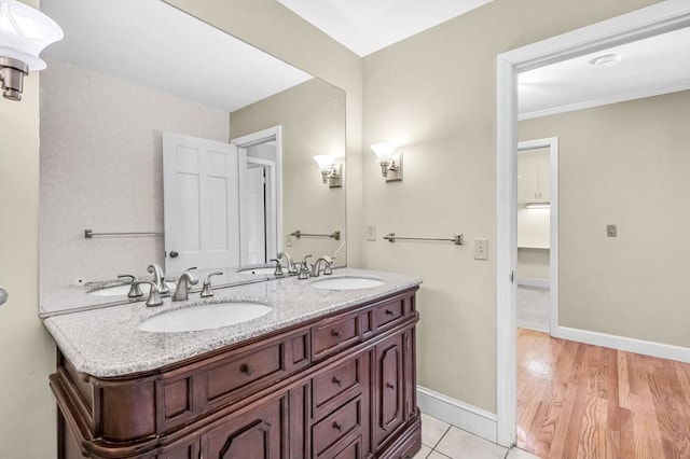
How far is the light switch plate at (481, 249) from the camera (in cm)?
185.0
